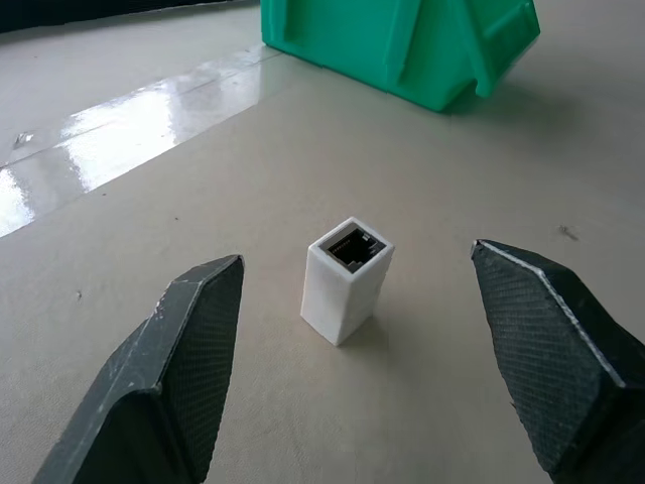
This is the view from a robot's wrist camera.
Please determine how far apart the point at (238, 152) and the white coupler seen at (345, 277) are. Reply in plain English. The straight-line distance between the point at (238, 152) and the white coupler seen at (345, 277) is 120mm.
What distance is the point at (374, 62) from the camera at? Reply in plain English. Along the camera's viewing axis, the point at (374, 62) is 250mm out.
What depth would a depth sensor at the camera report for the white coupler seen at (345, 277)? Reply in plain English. From where the picture was taken, the white coupler seen at (345, 277) is about 107mm away.
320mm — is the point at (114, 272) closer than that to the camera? Yes
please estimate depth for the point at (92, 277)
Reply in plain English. Seen from the camera, the point at (92, 277) lies at a depth of 138mm.
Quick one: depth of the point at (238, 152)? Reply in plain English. Looking through the camera, the point at (238, 152) is about 201mm away.
